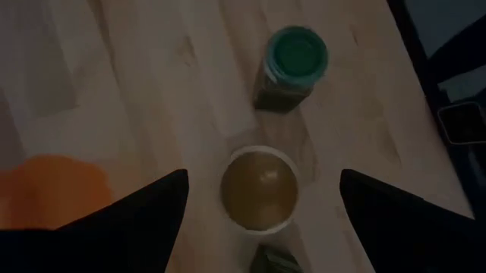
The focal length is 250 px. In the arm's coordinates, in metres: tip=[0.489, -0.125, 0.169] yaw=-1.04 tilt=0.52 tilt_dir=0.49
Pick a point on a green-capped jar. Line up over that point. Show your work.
Green-capped jar: pixel (294, 64)
Where the gripper would land: (258, 181)
Offset right in the image ≈ 0.025 m
Offset up in the image ≈ 0.080 m
Image right, in the arm's axes = (cos(yaw), sin(yaw)) = (cos(-1.04), sin(-1.04)) = (0.506, -0.862)
Image up, in the arm's axes = (-sin(yaw), cos(yaw)) = (0.862, 0.506)
Move = offset right × image right + offset up × image up = 0.025 × (0.506, -0.862) + 0.080 × (0.862, 0.506) = (0.082, 0.019) m
Target = tip + move = (0.489, -0.125) + (0.082, 0.019) = (0.571, -0.106) m
Length of the move = √(0.082² + 0.019²) = 0.084 m
Already lined up (within 0.02 m)? 0.084 ≥ 0.02, so no
